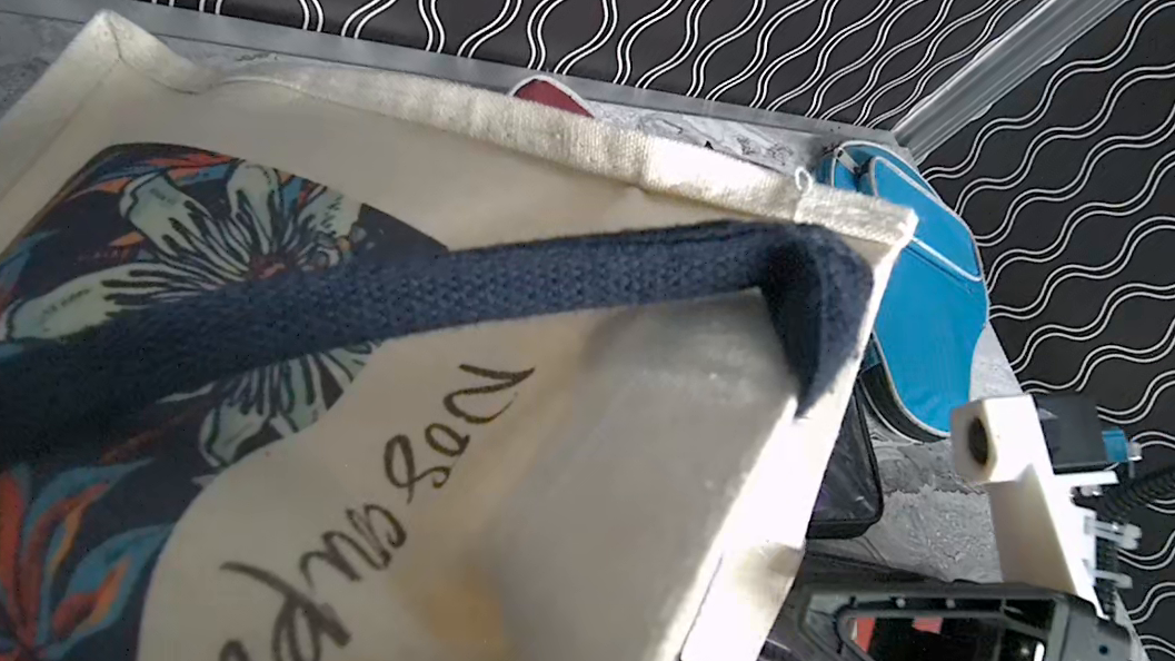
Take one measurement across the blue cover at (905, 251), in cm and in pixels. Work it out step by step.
Actual size ≈ 25.5 cm
Opposite edges: (885, 150), (943, 438)
Size in the image = √((943 − 885)² + (438 − 150)²) = 294 px
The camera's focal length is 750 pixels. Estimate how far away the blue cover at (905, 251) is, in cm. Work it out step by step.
Distance = focal length × actual size ÷ size in the image = 750 × 25.5 ÷ 294 = 65.1 cm
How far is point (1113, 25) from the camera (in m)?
0.701
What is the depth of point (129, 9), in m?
0.390
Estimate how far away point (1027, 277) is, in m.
0.781
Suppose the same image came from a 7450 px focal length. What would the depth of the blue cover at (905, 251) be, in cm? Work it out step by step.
Distance = focal length × actual size ÷ size in the image = 7450 × 25.5 ÷ 294 = 646.2 cm
